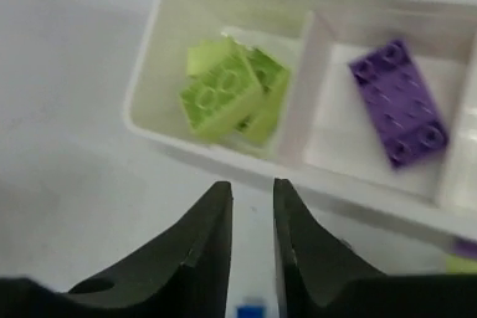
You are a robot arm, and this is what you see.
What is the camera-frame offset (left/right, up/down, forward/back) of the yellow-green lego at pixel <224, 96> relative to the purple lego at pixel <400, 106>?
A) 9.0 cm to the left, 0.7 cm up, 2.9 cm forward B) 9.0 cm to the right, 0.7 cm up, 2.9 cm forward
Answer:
A)
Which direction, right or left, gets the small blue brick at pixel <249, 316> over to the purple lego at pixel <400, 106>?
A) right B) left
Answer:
A)
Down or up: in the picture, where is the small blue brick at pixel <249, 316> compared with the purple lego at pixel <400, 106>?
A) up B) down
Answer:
B)
